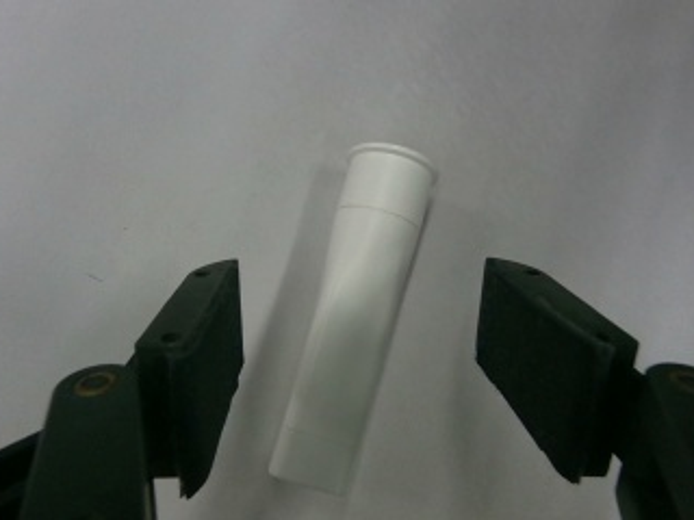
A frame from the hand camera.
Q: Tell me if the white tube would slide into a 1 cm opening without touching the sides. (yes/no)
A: No.
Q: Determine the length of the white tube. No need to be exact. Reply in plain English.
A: Measured end to end, the white tube is approximately 9 cm.
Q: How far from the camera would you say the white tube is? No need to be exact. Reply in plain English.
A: Seen from the camera, the white tube lies at a depth of 12 cm.
